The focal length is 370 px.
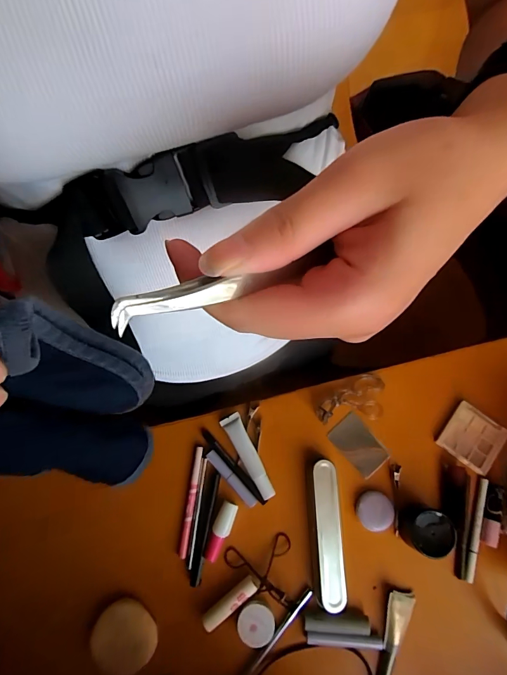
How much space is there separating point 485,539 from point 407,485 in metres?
0.107

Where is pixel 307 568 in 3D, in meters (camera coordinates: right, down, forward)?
(0.067, 0.288, 0.466)

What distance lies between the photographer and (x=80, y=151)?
20.8 cm

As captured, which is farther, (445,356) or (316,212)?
(445,356)

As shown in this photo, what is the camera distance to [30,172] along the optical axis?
207 millimetres

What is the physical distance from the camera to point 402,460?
49.4cm

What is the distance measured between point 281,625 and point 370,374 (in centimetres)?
33.0

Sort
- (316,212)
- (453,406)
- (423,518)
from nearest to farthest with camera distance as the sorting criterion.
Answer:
(316,212) < (423,518) < (453,406)

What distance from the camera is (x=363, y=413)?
503mm

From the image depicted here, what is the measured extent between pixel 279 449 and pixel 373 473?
0.128m

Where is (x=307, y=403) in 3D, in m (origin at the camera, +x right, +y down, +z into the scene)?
(0.075, 0.092, 0.523)

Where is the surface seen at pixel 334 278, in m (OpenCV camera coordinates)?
(0.026, -0.019, 0.121)

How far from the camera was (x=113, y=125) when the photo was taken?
0.660 feet

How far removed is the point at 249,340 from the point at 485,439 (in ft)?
1.275

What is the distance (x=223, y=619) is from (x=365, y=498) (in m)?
0.220

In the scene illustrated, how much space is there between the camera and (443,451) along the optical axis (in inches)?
19.73

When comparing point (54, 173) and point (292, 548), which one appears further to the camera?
point (292, 548)

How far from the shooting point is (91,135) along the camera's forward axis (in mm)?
203

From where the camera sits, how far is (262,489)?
1.562 feet

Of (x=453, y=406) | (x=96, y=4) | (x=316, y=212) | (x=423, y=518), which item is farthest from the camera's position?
(x=453, y=406)

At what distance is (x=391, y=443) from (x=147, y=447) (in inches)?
14.25

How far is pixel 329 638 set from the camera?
1.422 ft

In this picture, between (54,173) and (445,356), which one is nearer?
(54,173)
